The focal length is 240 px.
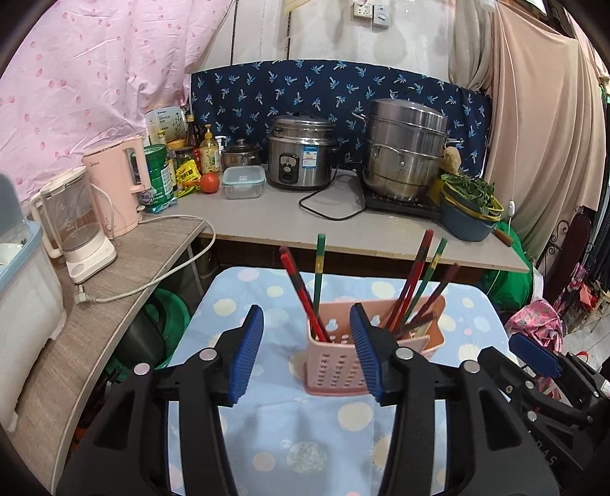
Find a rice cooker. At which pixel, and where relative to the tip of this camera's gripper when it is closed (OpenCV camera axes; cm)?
(301, 153), offset (-1.3, -34.8, 60.7)

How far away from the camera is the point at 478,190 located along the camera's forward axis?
542 mm

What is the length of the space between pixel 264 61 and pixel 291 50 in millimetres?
168

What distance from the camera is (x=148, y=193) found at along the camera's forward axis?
0.607 meters

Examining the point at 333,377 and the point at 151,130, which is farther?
the point at 151,130

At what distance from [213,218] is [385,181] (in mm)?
543

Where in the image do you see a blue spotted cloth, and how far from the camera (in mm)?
[305,439], 239 mm

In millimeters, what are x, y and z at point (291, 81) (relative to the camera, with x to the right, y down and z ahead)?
(-63, -716, 827)

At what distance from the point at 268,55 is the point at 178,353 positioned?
1.217 m

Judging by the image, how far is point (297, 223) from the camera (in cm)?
64.6

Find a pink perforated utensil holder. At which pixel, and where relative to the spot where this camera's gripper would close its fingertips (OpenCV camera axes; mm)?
(336, 370), offset (37, 115, 125)

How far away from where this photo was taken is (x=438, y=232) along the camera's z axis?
66.9 centimetres

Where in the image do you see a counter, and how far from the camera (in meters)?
[290, 218], 0.667 meters

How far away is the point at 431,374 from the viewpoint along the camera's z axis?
6.2 centimetres

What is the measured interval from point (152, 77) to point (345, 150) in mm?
933

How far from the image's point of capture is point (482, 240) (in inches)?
25.73

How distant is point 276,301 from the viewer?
18.05 inches

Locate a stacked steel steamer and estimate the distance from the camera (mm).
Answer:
(404, 149), 613 mm

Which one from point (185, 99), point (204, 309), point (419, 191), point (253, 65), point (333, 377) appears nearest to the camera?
point (333, 377)

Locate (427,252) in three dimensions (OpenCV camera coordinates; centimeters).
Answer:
(14.8, 0.6, 25.8)

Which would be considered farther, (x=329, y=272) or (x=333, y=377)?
(x=329, y=272)

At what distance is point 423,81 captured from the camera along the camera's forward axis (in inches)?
29.24
